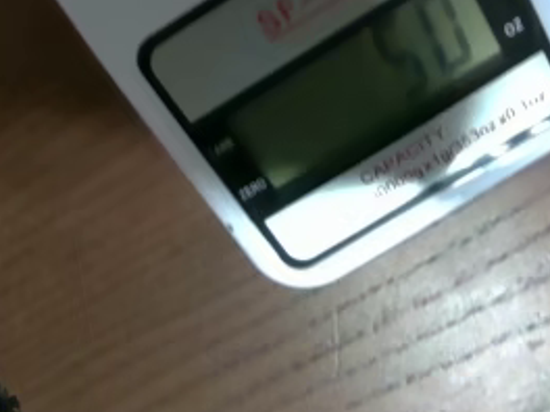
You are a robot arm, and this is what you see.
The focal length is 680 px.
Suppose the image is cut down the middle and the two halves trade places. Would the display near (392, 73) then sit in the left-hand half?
yes

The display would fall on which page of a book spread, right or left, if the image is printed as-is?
right

